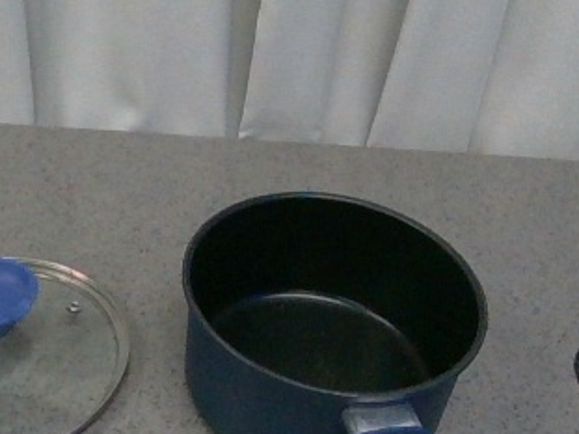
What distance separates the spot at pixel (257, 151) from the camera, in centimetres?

70.0 cm.

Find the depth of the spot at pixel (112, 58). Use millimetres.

666 mm.

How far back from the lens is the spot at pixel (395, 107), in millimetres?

708 mm.

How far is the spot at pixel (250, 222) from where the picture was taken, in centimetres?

48.0 cm.

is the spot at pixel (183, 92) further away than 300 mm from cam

Yes.

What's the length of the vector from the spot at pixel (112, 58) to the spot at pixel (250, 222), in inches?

10.8 in.

